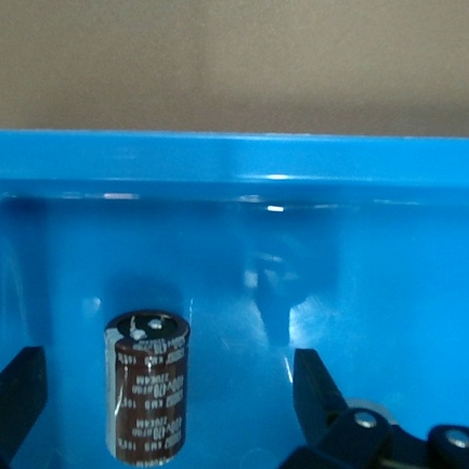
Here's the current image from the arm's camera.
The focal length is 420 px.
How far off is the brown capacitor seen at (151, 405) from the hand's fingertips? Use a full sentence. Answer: The straight-line distance between the gripper tips and the brown capacitor seen at (151, 405) is 2.4 cm.
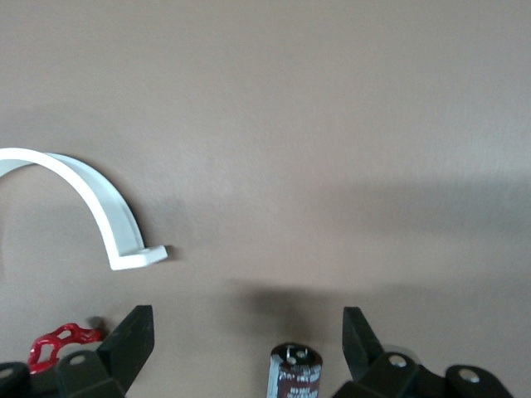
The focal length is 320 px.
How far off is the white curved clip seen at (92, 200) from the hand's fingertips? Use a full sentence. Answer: The straight-line distance between the gripper tips and the white curved clip seen at (92, 200) is 12.0 cm.
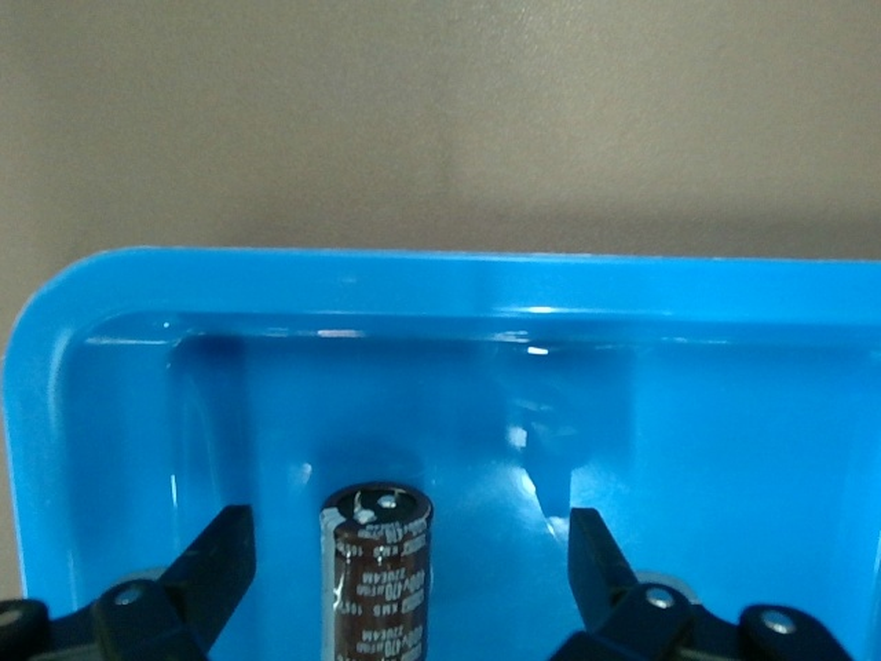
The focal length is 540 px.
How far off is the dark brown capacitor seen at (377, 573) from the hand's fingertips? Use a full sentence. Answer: The straight-line distance between the gripper tips and the dark brown capacitor seen at (377, 573) is 3.2 cm.
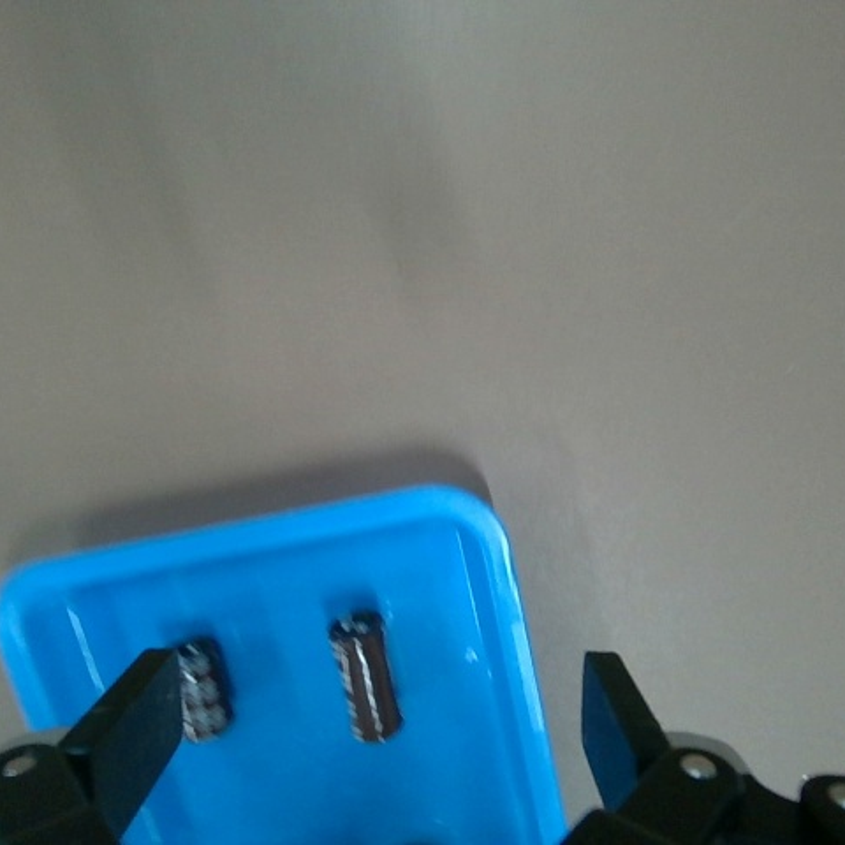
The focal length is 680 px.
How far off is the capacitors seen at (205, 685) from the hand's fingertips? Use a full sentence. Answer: The straight-line distance between the gripper tips and the capacitors seen at (205, 685) is 22.1 cm.
